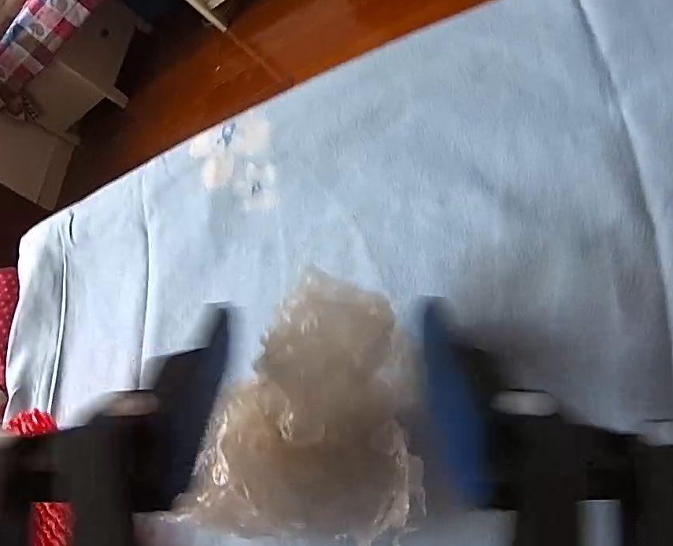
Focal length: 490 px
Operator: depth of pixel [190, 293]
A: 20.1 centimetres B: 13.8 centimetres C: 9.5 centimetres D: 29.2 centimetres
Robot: A
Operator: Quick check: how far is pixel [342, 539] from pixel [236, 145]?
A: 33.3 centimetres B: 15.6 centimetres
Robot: B
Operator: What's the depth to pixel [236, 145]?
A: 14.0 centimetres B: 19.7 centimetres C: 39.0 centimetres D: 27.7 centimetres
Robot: B
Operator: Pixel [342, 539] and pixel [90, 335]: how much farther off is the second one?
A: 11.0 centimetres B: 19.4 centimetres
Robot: A
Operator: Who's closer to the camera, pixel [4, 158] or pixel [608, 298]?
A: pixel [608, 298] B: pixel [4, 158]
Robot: A
